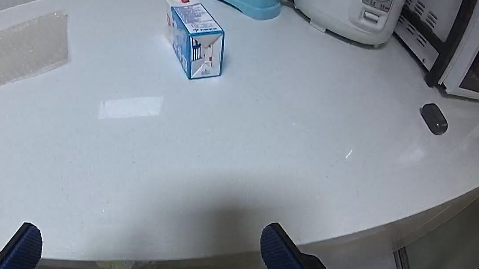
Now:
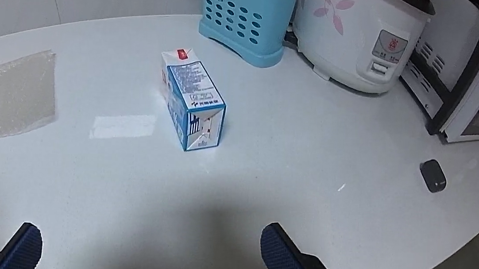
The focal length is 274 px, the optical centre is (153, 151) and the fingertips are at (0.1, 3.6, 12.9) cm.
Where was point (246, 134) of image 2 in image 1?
[246, 68]
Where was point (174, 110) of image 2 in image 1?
[178, 45]
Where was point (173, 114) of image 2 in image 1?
[177, 49]
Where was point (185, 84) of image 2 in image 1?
[187, 18]
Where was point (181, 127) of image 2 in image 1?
[184, 55]
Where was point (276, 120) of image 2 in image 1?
[275, 59]
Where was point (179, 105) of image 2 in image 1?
[182, 35]
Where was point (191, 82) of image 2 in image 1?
[192, 16]
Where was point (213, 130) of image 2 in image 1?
[214, 58]
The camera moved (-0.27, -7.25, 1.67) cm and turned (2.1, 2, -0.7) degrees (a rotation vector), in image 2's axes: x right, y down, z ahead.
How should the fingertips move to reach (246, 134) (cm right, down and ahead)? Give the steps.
In image 1: (246, 68)
Lens distortion: too large to triangulate
Estimated depth ≈ 31.7 cm
Right of the camera ≈ 11.2 cm
Down from the camera ≈ -2.1 cm
From the fingertips = (right, down, depth) - fingertips = (11.2, -2.1, 31.7) - (0.1, 3.6, 12.9) = (11.1, -5.7, 18.8) cm
Would the fingertips close on that exact spot? no
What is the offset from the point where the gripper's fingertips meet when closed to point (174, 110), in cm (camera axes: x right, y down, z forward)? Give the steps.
In image 1: (178, 45)
Lens distortion: too large to triangulate
Estimated depth ≈ 30.7 cm
Right of the camera = (x - centre x) * depth / focal length = (174 - 153) * 30.7 / 274 = 2.4 cm
Down from the camera = (y - centre y) * depth / focal length = (110 - 151) * 30.7 / 274 = -4.6 cm
From the fingertips = (right, down, depth) - fingertips = (2.4, -4.6, 30.7) - (0.1, 3.6, 12.9) = (2.3, -8.2, 17.8) cm
Would the fingertips close on that exact spot? no
